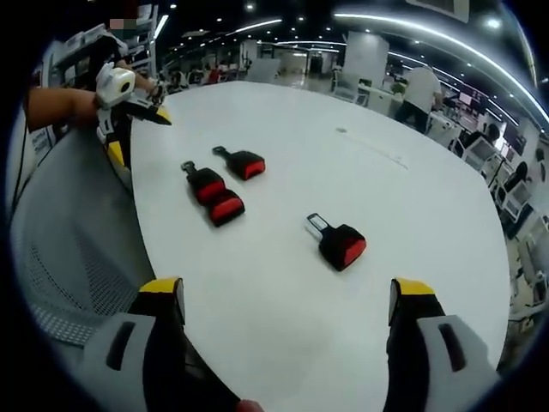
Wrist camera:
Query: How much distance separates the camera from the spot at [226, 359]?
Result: Roughly 13.4 centimeters.
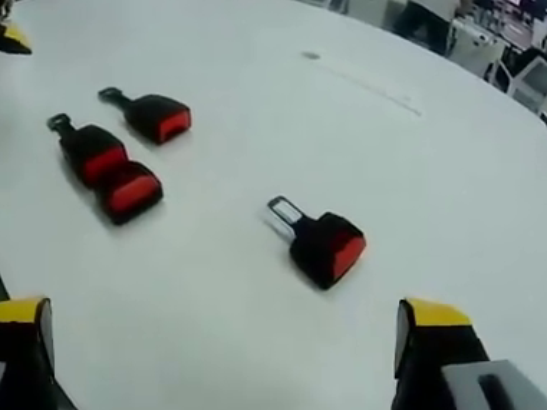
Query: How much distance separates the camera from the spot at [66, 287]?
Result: Roughly 19.2 centimeters.
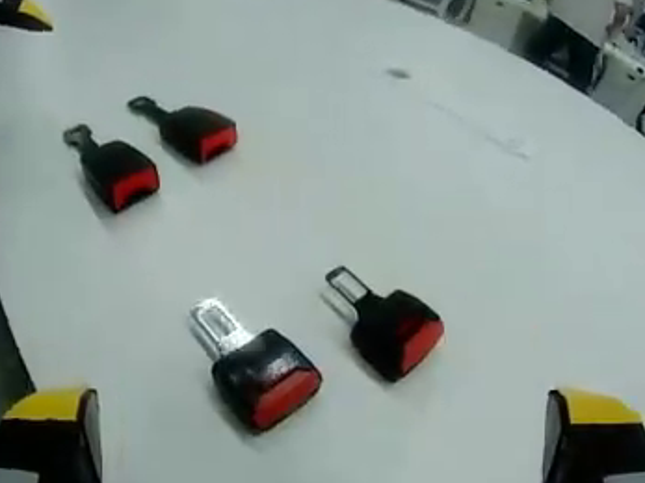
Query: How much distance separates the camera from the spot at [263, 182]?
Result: Roughly 38.1 centimeters.
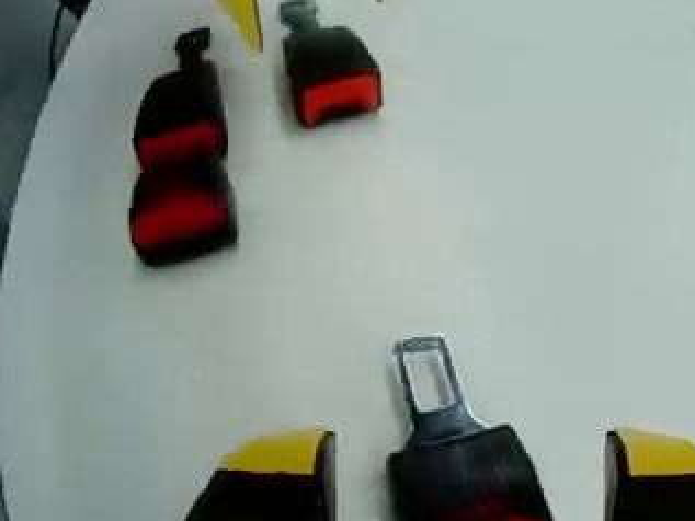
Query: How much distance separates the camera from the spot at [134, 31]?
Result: Roughly 37.3 centimeters.
